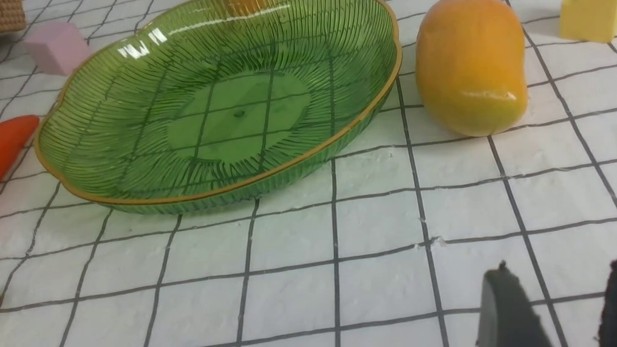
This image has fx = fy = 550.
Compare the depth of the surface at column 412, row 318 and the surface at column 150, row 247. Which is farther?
surface at column 150, row 247
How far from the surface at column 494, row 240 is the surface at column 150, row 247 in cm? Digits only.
19.2
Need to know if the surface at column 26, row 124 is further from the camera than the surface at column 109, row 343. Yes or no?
yes
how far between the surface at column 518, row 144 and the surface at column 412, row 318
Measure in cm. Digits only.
12.8
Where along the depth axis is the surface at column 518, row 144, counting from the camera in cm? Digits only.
31.1
